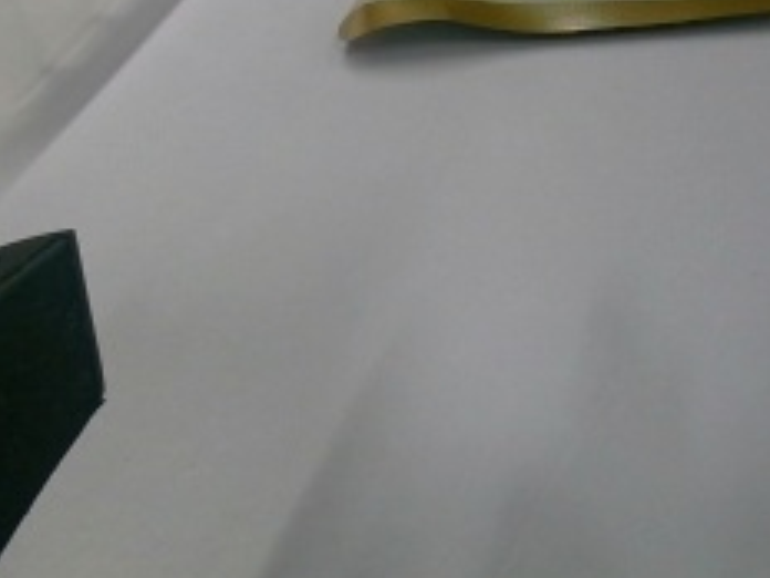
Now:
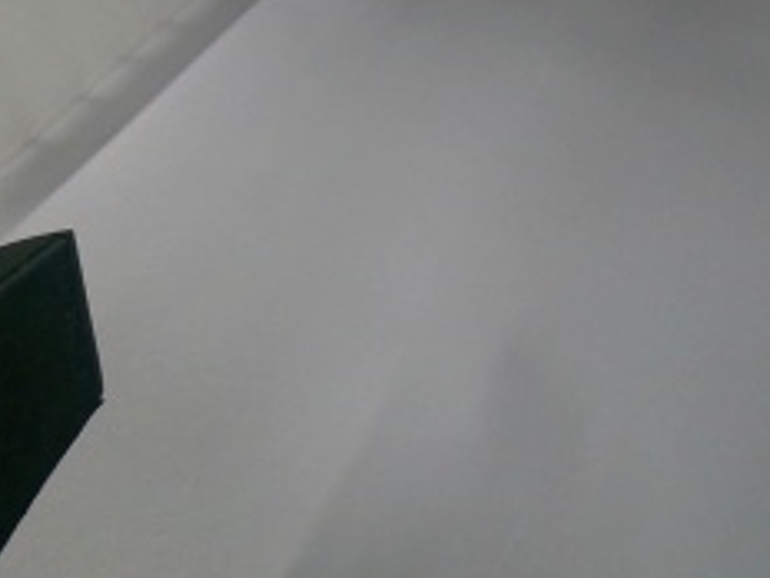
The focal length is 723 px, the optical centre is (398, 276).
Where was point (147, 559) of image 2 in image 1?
[179, 493]
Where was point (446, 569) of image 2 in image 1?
[490, 497]
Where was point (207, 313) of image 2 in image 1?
[232, 237]
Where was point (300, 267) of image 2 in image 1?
[327, 183]
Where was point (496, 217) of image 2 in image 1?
[539, 115]
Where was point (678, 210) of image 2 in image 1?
[748, 94]
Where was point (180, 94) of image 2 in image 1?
[197, 7]
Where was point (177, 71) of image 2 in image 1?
out of view
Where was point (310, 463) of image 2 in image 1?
[343, 389]
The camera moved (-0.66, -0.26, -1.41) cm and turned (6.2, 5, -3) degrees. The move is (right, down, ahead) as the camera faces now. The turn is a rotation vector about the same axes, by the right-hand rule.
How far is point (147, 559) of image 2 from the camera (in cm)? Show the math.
Match in image 1: (179, 493)
Lens distortion: small
Without the rotation = (179, 493) rotated by (-6.2, -5, 3) degrees = (83, 576)
Disparity in x = 83 - 147 = -64 px
Pixels from centre = 83 - 398 = -315 px
Depth = (focal length × move right - pixels from centre × move ahead) / disparity = (723 × (-0.66) - (-315) × (-1.41)) / (-64) = (-477.18 - 444.15) / (-64) = -921.33 / (-64) = 14.4 cm
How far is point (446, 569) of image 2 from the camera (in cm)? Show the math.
Match in image 1: (490, 497)
Lens distortion: small
Without the rotation = (490, 497) rotated by (-6.2, -5, 3) degrees = (415, 587)
Disparity in x = 415 - 446 = -31 px
Pixels from centre = 415 - 398 = 17 px
Depth = (focal length × move right - pixels from centre × move ahead) / disparity = (723 × (-0.66) - 17 × (-1.41)) / (-31) = (-477.18 - (-23.97)) / (-31) = -453.21 / (-31) = 14.6 cm
